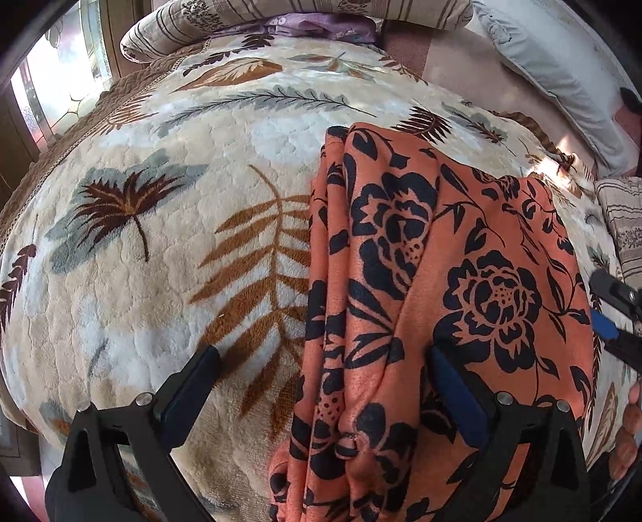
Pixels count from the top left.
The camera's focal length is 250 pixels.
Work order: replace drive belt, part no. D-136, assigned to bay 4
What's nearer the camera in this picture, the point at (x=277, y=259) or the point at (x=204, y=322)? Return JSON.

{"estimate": "point at (x=204, y=322)"}

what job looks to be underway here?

Probably folding or handling a cloth

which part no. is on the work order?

The part number is D-136.

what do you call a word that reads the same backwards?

A palindrome

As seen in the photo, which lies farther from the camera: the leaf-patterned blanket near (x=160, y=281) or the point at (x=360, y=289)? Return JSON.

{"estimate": "leaf-patterned blanket near (x=160, y=281)"}

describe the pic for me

A folded orange cloth with dark flowers lies on a leaf-patterned bed cover, with pillows behind it and black gripper jaws in front.

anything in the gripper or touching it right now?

The right jaw is over the orange floral cloth, but I can't tell if it's actually gripping it.

